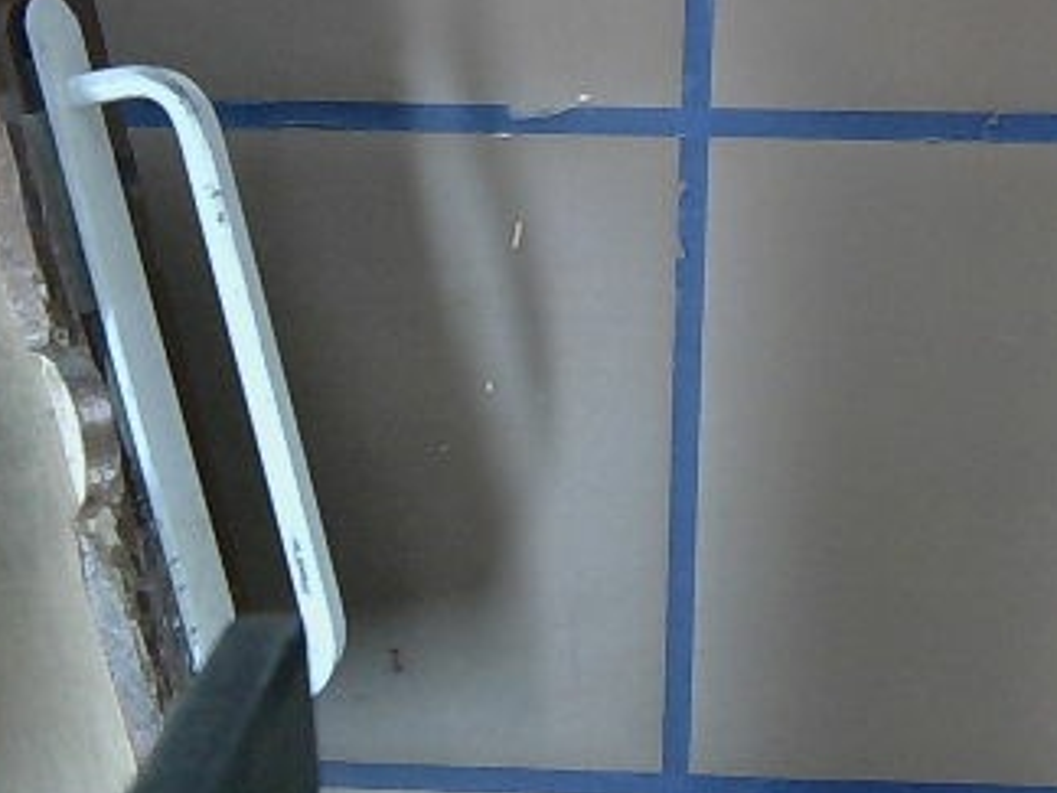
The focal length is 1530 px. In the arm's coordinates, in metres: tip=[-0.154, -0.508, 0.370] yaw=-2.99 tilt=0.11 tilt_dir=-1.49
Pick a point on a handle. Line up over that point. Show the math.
Handle: at (79, 89)
Where the gripper would land: (710, 294)
Offset right in the picture ≈ -0.150 m
Offset up in the picture ≈ 0.066 m
Picture right, in the arm's axes = (cos(yaw), sin(yaw)) = (cos(-2.99), sin(-2.99)) = (-0.989, -0.151)
Picture up, in the arm's axes = (-sin(yaw), cos(yaw)) = (0.151, -0.989)
Move = offset right · picture right + offset up · picture up = -0.150 · (-0.989, -0.151) + 0.066 · (0.151, -0.989) = (0.158, -0.043) m
Goal = tip + move = (-0.154, -0.508) + (0.158, -0.043) = (0.004, -0.551) m
Distance to move = √(0.158² + (-0.043)²) = 0.164 m
Already lined up (within 0.02 m)? 0.164 ≥ 0.02, so no
